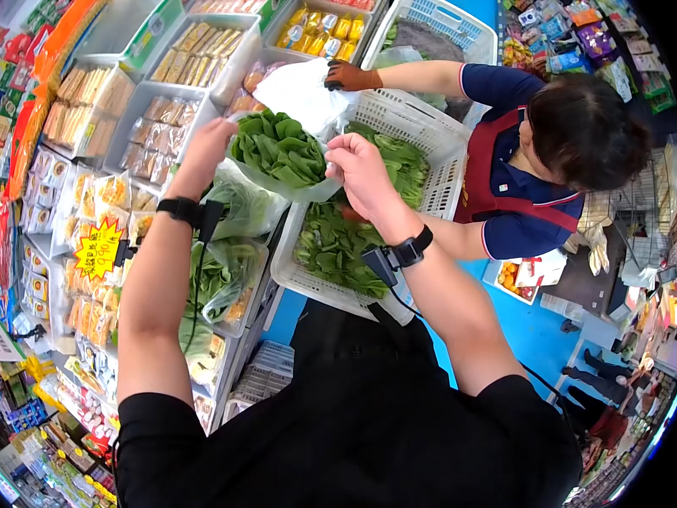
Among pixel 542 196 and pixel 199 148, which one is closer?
pixel 199 148

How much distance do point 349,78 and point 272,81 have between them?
0.750 ft

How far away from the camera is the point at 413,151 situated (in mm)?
885

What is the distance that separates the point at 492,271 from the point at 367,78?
1.57 metres

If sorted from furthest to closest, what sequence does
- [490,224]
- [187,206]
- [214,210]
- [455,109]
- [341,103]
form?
[455,109], [341,103], [490,224], [214,210], [187,206]

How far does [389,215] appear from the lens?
0.35 meters

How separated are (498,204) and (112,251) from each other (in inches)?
33.84

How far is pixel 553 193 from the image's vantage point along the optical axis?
378mm

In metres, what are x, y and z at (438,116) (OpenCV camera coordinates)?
(0.305, -0.395, 0.647)

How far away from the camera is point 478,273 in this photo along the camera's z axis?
5.404ft

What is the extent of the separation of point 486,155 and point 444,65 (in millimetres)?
244

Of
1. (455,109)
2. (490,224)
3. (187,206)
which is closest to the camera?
(187,206)

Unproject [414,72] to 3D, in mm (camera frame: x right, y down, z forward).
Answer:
(200, -439, 505)

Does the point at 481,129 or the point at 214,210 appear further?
the point at 481,129

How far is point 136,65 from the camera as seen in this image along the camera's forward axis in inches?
16.65

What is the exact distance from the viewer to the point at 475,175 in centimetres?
60.2

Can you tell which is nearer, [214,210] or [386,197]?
[386,197]

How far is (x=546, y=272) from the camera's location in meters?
1.46

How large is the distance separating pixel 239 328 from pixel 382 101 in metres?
0.81

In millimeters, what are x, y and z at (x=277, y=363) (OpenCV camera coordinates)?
(-344, 648, 1412)

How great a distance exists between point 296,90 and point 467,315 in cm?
67.7

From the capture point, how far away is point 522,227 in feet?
1.47

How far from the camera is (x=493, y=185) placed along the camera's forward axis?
533 millimetres
